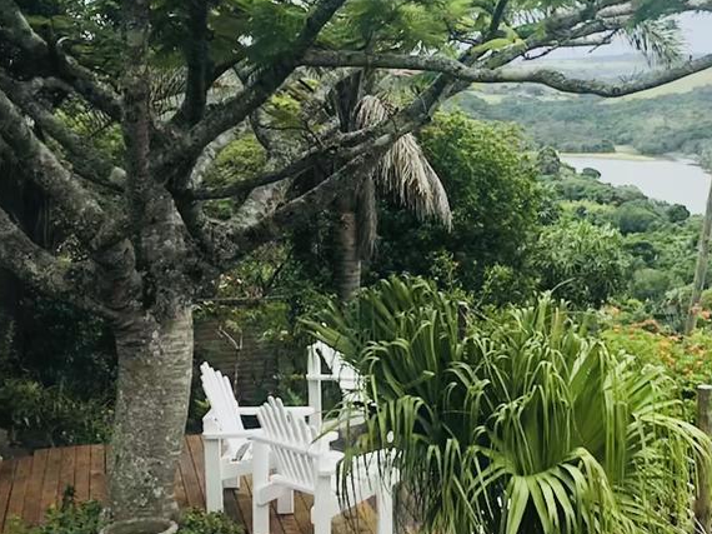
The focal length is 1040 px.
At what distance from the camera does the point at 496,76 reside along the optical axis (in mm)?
5385

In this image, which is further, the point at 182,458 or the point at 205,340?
the point at 205,340

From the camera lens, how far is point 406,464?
176 inches

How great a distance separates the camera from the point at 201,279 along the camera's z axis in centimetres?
559

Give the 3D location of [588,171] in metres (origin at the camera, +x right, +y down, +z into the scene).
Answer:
(6.96, -2.84, 30.47)

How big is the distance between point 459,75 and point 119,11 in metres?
2.66

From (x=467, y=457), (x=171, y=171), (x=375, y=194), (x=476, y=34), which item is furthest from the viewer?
(x=375, y=194)

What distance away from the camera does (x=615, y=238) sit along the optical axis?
43.2ft

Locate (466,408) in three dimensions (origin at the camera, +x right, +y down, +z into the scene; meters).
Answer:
(0.47, 0.60, 4.41)

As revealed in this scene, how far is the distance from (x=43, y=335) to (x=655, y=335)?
582cm

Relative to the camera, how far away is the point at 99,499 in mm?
6718

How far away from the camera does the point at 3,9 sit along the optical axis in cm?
599

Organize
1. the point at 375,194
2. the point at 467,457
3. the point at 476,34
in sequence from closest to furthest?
1. the point at 467,457
2. the point at 476,34
3. the point at 375,194

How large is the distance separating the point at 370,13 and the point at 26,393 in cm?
508

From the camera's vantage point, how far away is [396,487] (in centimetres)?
458

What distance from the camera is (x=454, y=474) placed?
4328 millimetres

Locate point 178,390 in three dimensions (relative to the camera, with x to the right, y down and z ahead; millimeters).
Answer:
(-927, 652, 5675)

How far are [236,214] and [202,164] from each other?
1.54 feet

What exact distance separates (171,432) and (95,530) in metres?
0.78

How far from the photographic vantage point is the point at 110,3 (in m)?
7.18

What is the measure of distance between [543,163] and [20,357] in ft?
25.3

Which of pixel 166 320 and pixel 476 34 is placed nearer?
pixel 166 320

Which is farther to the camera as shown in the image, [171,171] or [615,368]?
[171,171]
